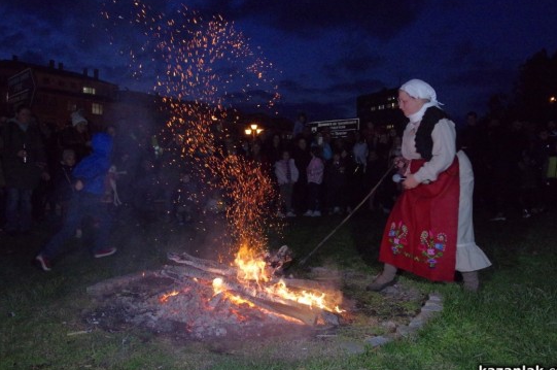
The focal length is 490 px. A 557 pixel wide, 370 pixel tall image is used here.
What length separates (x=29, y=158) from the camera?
9.34 meters

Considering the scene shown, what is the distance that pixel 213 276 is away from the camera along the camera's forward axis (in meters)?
5.28

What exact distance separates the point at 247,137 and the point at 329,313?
1030cm

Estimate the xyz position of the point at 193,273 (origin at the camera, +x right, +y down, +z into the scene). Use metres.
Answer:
(-0.95, 0.98, 5.43)

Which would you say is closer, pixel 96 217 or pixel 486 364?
pixel 486 364

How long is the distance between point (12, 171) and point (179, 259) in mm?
5167

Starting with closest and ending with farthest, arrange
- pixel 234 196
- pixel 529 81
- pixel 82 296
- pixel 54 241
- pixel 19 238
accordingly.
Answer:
pixel 82 296 → pixel 54 241 → pixel 19 238 → pixel 234 196 → pixel 529 81

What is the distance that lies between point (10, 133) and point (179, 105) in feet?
12.5

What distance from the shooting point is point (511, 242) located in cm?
831

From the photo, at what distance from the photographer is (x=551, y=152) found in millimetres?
12847

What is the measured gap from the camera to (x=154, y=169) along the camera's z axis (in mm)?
11463

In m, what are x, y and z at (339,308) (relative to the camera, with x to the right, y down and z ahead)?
(0.61, 1.24, 4.86)

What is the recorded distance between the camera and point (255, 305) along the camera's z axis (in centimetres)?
471

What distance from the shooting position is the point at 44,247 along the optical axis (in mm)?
6614

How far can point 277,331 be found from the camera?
4.31m

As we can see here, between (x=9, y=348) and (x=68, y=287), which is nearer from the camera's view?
(x=9, y=348)

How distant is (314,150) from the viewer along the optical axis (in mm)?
13228

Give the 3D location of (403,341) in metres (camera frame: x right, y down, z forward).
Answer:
(1.01, 1.27, 3.91)

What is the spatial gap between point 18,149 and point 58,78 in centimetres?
6002

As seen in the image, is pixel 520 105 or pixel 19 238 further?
pixel 520 105

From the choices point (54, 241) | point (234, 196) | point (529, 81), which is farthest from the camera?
point (529, 81)

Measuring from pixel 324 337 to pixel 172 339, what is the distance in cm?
129

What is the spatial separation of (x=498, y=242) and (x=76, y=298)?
672cm
